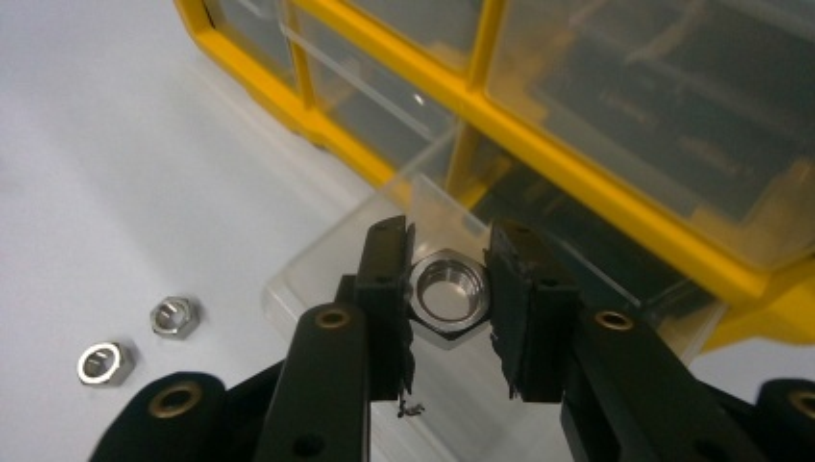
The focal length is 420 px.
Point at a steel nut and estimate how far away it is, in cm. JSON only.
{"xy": [173, 316], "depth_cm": 23.6}
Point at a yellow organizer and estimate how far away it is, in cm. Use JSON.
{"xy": [546, 72], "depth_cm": 14.0}
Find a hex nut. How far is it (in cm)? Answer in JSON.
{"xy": [448, 266], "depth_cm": 9.1}
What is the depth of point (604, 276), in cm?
23.2
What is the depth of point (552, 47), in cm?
13.4
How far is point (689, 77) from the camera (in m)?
0.112
